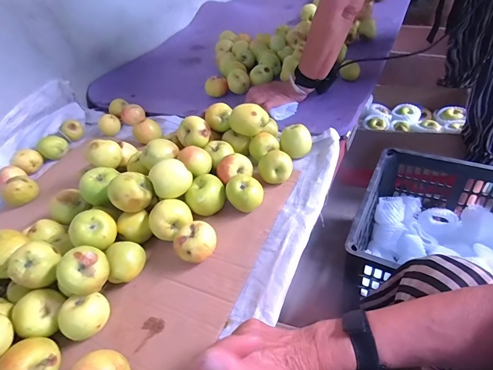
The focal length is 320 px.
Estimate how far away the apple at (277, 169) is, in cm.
59.1
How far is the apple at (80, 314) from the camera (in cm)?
42.7
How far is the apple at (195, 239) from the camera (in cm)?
48.4
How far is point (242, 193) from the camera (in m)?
0.515
